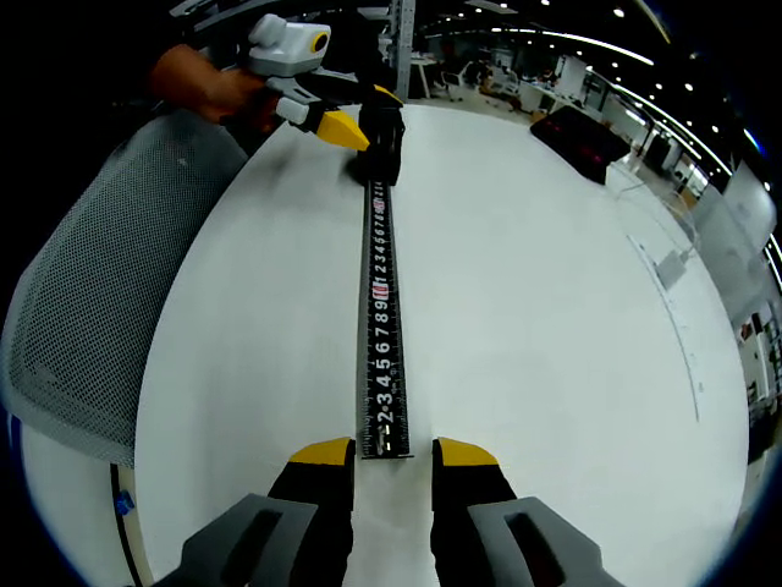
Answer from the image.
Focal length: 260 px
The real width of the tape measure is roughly 2.5 centimeters.
